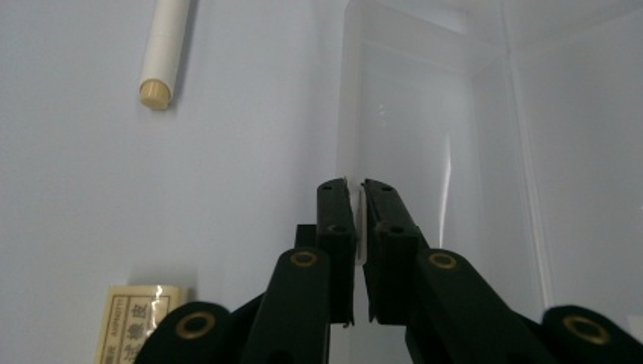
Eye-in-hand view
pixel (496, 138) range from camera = 12 centimeters.
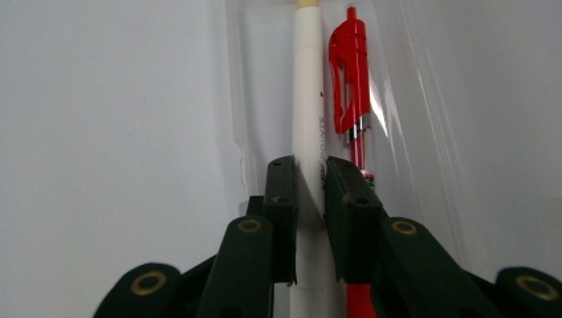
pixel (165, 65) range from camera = 13 centimeters.
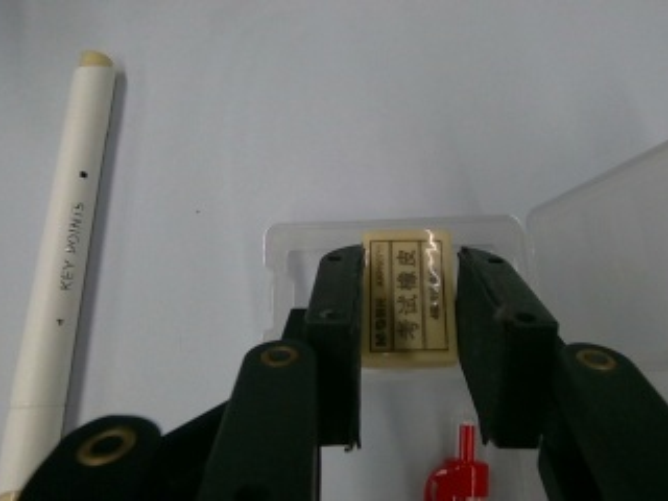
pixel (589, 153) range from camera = 15 centimeters.
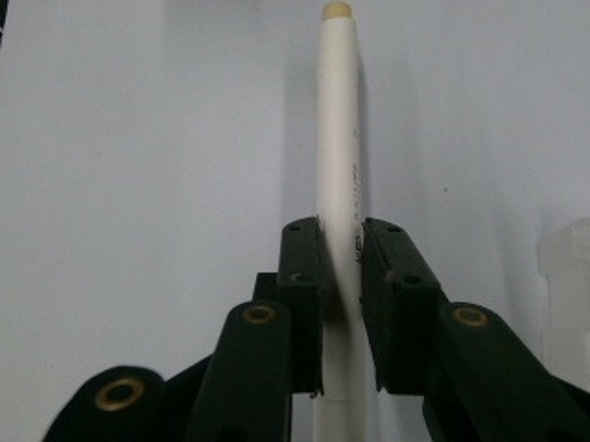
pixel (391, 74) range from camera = 15 centimeters.
